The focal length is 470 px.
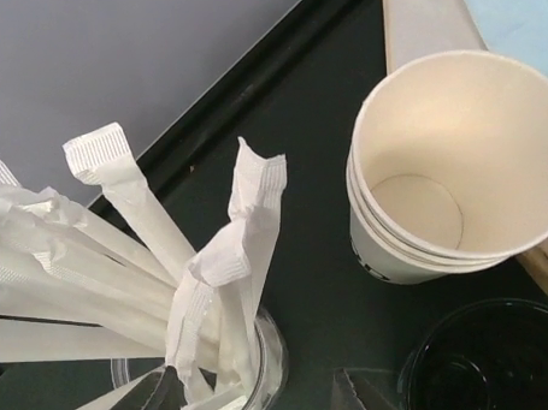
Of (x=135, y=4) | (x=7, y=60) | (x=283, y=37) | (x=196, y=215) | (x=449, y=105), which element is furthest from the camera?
(x=283, y=37)

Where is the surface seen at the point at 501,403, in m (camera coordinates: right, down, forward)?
(0.129, 0.113, 0.265)

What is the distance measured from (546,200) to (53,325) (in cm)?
19.3

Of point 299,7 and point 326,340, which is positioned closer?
point 326,340

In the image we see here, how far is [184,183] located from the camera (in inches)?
14.07

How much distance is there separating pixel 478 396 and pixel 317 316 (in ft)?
0.346

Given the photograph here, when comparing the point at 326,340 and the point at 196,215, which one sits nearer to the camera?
the point at 326,340

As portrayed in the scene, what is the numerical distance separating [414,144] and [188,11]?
0.616ft

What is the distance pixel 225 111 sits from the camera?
0.382 meters

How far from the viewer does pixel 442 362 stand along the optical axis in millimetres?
282

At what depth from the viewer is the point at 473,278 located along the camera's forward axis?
31.0 cm

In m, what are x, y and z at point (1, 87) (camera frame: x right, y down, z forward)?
(-0.151, -0.065, 0.257)

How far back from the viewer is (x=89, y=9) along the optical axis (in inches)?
10.70

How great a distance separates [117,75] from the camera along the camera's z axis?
0.322 metres

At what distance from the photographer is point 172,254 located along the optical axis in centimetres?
14.7

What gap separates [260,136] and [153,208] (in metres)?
0.235

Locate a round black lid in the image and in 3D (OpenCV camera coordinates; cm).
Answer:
(523,394), at (13.4, 10.2, 25.2)

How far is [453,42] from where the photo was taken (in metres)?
0.355
